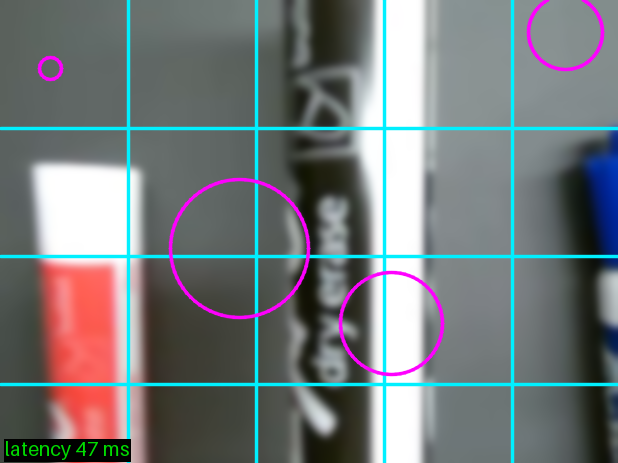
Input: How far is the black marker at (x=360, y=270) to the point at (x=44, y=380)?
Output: 9.9 centimeters.
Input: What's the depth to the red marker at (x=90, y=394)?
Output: 10.7 centimeters.
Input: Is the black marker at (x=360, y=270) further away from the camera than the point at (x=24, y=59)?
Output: Nope.
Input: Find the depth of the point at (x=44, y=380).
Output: 12.7 centimeters.
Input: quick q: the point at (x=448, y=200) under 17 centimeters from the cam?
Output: Yep.
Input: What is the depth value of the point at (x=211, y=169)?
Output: 12.0 centimeters.
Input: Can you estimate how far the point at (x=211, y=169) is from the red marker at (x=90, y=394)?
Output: 5.1 centimeters.
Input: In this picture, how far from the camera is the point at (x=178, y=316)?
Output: 12.4 centimeters.
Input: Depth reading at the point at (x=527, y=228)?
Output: 11.7 centimeters.
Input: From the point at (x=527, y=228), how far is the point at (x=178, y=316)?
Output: 8.1 centimeters.
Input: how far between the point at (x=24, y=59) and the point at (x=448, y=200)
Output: 9.4 centimeters.
